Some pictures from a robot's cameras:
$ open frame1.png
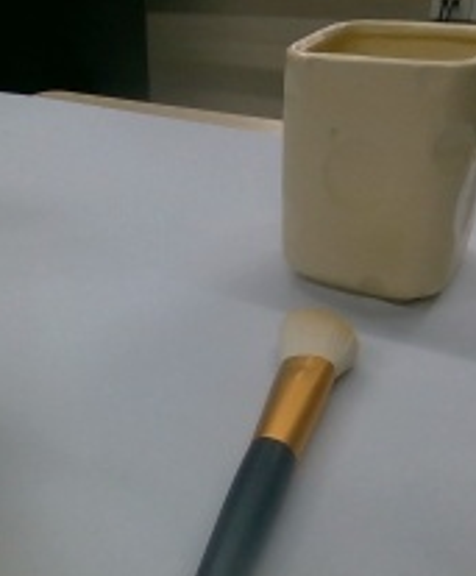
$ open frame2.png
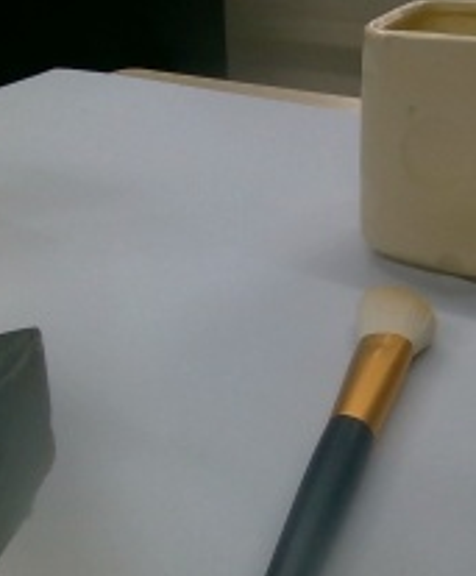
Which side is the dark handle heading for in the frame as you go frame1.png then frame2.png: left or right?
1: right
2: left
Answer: 1: right
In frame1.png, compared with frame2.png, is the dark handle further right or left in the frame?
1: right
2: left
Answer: 2: left
